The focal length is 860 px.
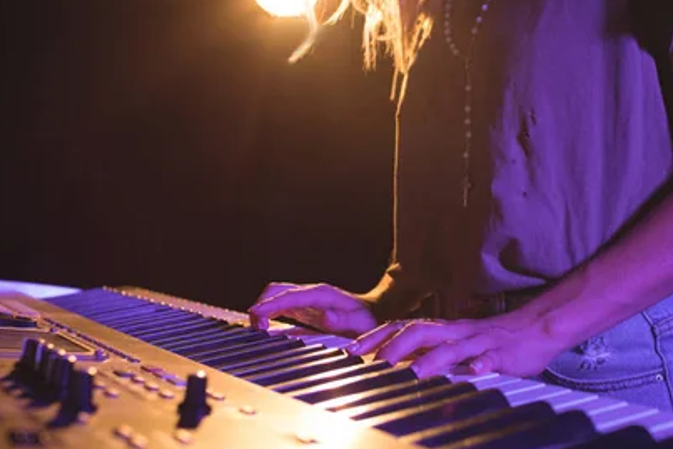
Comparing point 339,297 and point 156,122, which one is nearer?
point 339,297

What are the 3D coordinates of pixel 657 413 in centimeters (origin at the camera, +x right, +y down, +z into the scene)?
(23, 14, 62)

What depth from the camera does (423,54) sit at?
1425mm

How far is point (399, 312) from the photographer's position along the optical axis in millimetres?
1478

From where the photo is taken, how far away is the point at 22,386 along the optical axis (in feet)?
2.34

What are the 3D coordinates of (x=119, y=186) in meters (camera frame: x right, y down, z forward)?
(-0.89, -0.16, 3.54)

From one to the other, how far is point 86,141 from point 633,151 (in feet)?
9.20

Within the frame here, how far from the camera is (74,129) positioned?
3482 millimetres

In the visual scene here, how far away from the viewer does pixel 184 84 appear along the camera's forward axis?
3.59 metres

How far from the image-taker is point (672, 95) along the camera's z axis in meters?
1.11

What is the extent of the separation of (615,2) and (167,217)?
8.88ft

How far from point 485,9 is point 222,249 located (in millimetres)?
2458

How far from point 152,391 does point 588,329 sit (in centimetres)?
48

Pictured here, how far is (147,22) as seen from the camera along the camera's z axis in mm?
3546

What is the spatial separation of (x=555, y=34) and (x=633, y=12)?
104 mm

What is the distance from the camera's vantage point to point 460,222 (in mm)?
1259

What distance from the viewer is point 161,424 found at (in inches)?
23.8

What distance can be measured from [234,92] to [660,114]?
105 inches

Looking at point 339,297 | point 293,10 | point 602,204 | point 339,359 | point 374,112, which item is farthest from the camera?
point 374,112

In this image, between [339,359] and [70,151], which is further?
[70,151]

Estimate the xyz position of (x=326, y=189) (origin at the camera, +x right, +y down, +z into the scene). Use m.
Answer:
(-0.04, -0.14, 3.41)

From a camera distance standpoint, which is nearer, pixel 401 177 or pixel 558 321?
pixel 558 321

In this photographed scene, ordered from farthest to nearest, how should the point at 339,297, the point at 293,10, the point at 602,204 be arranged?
the point at 293,10 > the point at 339,297 > the point at 602,204
